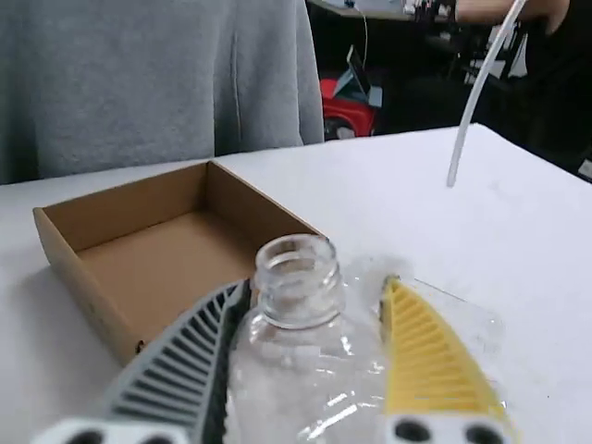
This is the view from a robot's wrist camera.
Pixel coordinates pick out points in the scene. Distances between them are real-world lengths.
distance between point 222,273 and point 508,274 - 271 mm.
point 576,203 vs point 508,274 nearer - Point 508,274.
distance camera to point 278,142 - 536 mm.
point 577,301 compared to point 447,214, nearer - Point 577,301.
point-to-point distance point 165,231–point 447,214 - 319 mm.
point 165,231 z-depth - 392 mm.
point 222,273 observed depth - 355 mm.
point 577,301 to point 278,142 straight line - 363 mm.
